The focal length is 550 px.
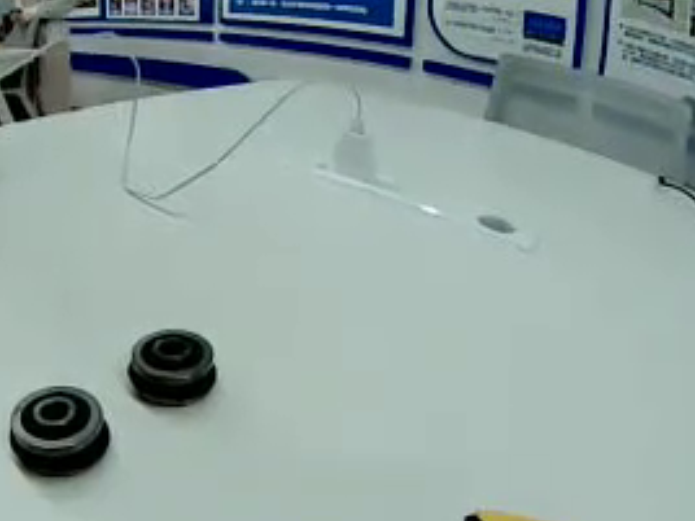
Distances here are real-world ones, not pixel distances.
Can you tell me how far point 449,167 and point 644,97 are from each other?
536mm

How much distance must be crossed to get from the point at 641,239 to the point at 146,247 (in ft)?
1.755

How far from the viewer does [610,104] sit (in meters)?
0.941

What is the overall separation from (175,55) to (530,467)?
3143mm

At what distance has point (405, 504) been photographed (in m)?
0.219

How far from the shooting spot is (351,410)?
0.270 meters

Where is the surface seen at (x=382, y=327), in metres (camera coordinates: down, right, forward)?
(0.042, 0.023, 0.343)

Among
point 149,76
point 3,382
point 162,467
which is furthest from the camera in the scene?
point 149,76

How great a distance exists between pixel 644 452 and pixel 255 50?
2.720 m

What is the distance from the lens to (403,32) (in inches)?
87.25

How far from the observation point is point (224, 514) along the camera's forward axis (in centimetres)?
19.9

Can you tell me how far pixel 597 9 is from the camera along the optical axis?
1750mm

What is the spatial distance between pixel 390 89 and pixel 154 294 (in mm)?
2188

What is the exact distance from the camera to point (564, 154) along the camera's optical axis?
3.024 ft

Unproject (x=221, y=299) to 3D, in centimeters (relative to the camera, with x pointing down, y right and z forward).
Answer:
(2.5, -8.1, 34.7)

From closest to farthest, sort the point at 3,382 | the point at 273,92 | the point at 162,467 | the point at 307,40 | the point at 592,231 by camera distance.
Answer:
the point at 162,467 < the point at 3,382 < the point at 592,231 < the point at 273,92 < the point at 307,40

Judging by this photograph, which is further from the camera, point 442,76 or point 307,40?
point 307,40

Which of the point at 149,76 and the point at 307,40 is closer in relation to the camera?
the point at 307,40

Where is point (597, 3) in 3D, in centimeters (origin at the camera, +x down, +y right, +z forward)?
(-91.3, 99.5, 174.2)

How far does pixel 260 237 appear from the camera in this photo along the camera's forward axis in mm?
439

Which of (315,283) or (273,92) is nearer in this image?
(315,283)

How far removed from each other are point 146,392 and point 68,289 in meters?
0.129

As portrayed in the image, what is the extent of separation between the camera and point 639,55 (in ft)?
5.689
